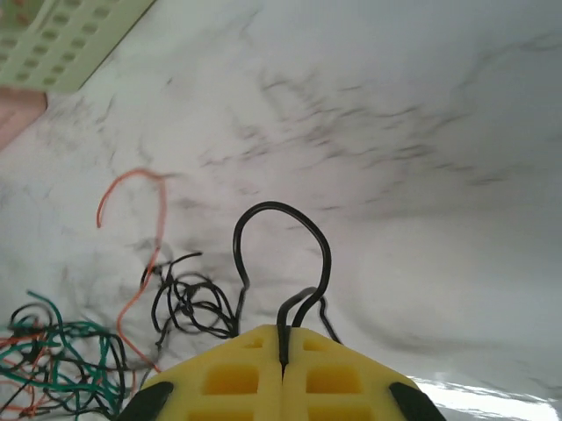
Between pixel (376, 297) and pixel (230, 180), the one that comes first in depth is pixel (376, 297).
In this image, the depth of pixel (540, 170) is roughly 11.0 centimeters.
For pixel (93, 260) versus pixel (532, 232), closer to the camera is pixel (532, 232).
